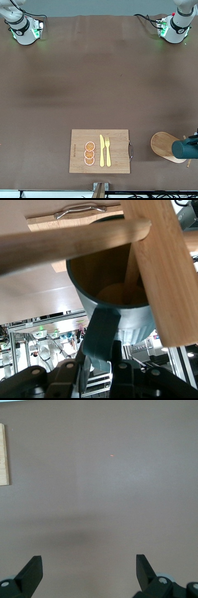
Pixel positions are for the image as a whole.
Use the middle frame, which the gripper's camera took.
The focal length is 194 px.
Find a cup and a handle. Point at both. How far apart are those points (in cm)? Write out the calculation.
Cup: at (116, 313), depth: about 12.6 cm
Handle: at (100, 335), depth: about 11.9 cm
Offset across the image: about 1.6 cm
Depth offset = 12.6 - 11.9 = 0.7 cm
Distance = sqrt(offset across the image^2 + depth offset^2) = sqrt(1.6^2 + 0.7^2) = 1.7 cm
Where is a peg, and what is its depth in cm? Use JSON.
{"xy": [51, 245], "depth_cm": 6.8}
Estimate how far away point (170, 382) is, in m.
0.10
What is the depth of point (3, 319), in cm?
143.7
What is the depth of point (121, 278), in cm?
21.5
